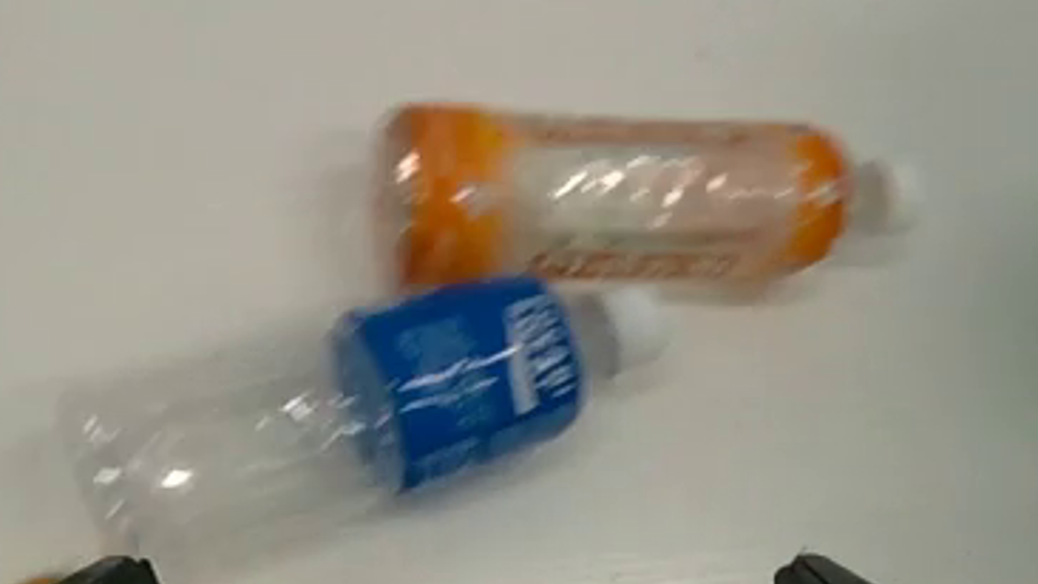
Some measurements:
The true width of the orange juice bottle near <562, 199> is 5.7 cm.
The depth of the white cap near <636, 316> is 39.3 cm.
